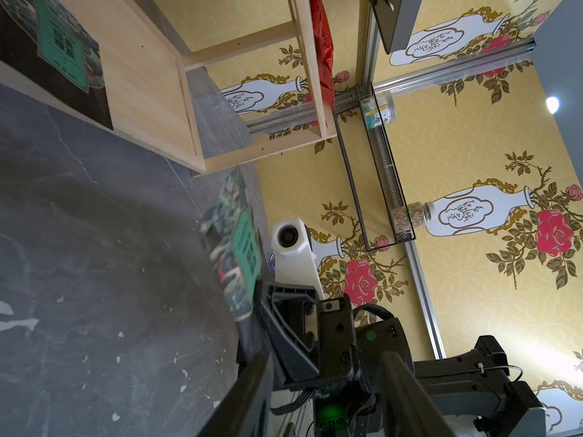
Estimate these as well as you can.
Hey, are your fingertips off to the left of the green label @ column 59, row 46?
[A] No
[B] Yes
[A]
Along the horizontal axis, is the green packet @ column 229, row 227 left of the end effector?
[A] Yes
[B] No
[A]
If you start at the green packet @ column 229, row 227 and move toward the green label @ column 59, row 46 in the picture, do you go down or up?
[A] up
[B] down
[A]
